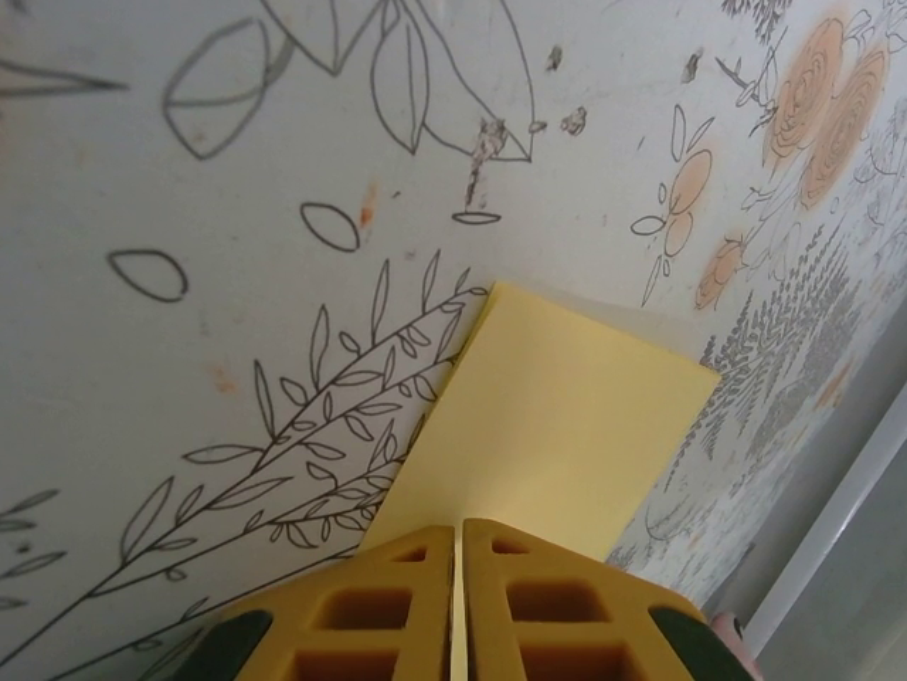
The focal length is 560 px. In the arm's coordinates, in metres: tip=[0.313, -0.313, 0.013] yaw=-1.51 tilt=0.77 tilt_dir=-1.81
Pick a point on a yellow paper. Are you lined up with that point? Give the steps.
Yellow paper: at (561, 414)
Where the gripper would land, going straight down: (447, 538)
Error right in the image ≈ 0.024 m
Error up in the image ≈ 0.016 m
Image right, in the arm's axes = (cos(yaw), sin(yaw)) = (cos(-1.51), sin(-1.51)) = (0.061, -0.998)
Image up, in the arm's axes = (-sin(yaw), cos(yaw)) = (0.998, 0.061)
Move = error right × image right + error up × image up = 0.024 × (0.061, -0.998) + 0.016 × (0.998, 0.061) = (0.017, -0.023) m
Goal = tip + move = (0.313, -0.313) + (0.017, -0.023) = (0.330, -0.336) m
Length of the move = √(0.017² + (-0.023)²) = 0.029 m
Lined up (within 0.02 m)? 0.029 ≥ 0.02, so no
